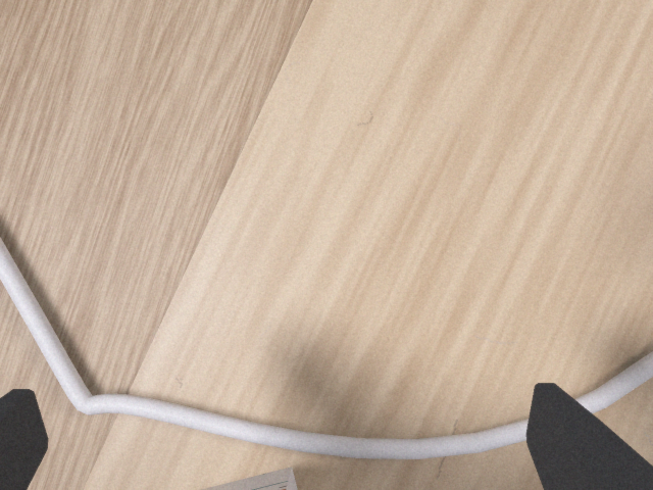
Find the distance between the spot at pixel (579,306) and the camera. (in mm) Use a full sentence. The spot at pixel (579,306) lies at roughly 190 mm from the camera.
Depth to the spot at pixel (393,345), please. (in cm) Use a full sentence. The camera is separated from the spot at pixel (393,345) by 19.1 cm.
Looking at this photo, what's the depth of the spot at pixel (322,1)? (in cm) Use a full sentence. In this image, the depth of the spot at pixel (322,1) is roughly 19.6 cm.
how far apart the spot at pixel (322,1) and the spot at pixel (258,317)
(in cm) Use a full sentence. The straight-line distance between the spot at pixel (322,1) and the spot at pixel (258,317) is 11.2 cm.
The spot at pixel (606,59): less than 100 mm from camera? No
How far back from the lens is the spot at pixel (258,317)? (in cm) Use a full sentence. Measured from the camera, the spot at pixel (258,317) is 19.3 cm away.
